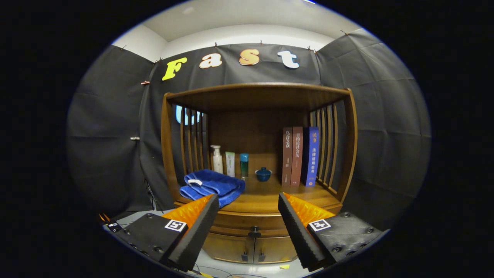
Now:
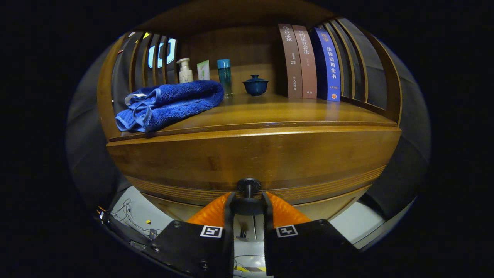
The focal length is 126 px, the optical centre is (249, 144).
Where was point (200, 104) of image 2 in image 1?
[234, 194]
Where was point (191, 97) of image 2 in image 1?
[230, 191]
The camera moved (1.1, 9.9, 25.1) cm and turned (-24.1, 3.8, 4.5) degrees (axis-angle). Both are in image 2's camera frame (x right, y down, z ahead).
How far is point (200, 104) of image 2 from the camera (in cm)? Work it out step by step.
Match in image 1: (234, 194)
Lens distortion: too large to triangulate
Depth ≈ 18.0 cm
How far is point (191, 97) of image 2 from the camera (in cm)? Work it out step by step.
Match in image 1: (230, 191)
Lens distortion: too large to triangulate
Depth ≈ 17.5 cm
